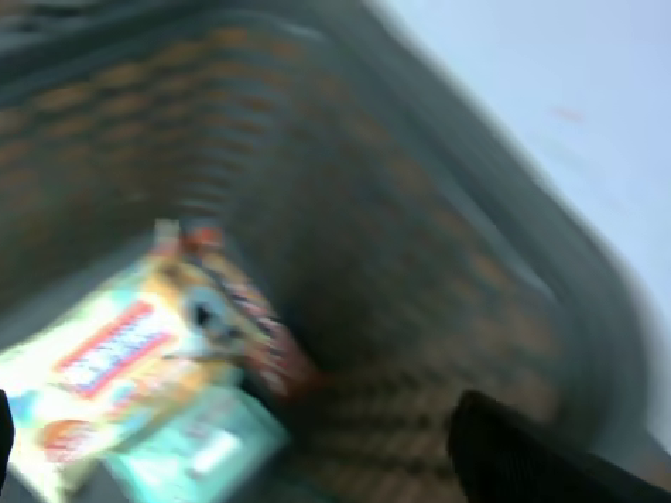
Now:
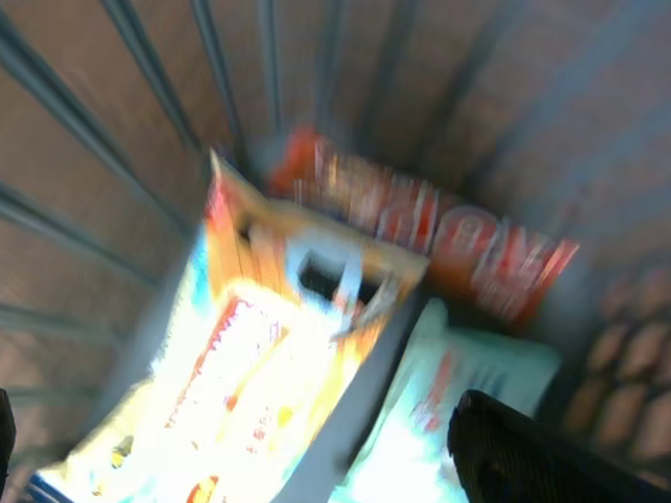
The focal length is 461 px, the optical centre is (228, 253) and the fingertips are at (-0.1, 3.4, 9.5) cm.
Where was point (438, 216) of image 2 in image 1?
[267, 319]
